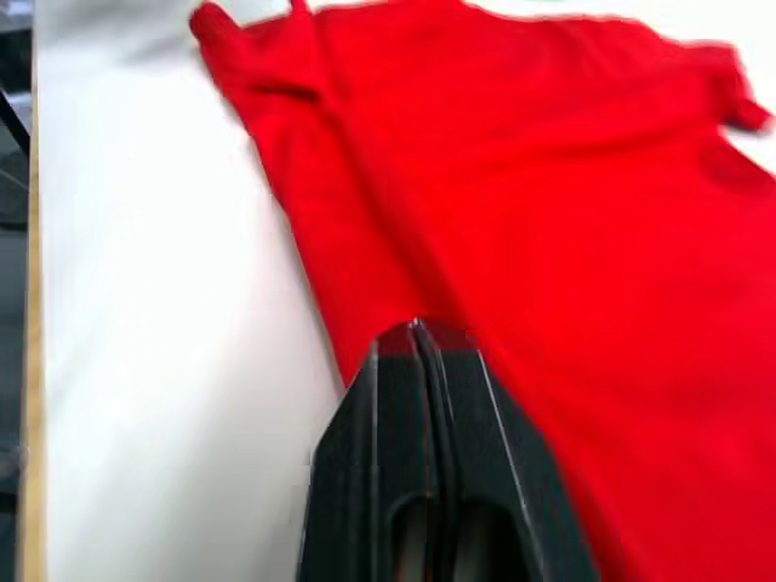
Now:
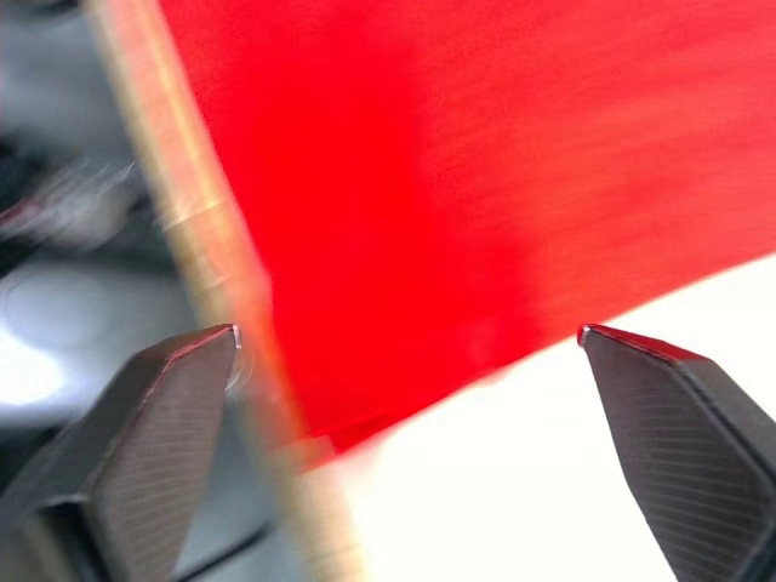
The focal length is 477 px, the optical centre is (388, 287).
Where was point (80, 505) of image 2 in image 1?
on the gripper
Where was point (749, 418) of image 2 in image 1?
on the gripper
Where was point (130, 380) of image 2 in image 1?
on the gripper
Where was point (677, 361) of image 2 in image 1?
on the gripper
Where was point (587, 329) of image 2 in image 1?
on the gripper
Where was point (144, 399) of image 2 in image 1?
on the gripper
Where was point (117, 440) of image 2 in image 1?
on the gripper
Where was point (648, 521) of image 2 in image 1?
on the gripper
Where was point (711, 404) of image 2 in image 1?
on the gripper
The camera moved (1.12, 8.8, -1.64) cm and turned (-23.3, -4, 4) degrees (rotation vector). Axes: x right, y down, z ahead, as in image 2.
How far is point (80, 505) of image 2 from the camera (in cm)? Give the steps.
Match in image 1: it moves with the camera, so can't triangulate
Depth by eye ≈ 5.4 cm
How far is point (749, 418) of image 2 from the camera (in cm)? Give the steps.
Match in image 1: it moves with the camera, so can't triangulate
Depth by eye ≈ 6.4 cm
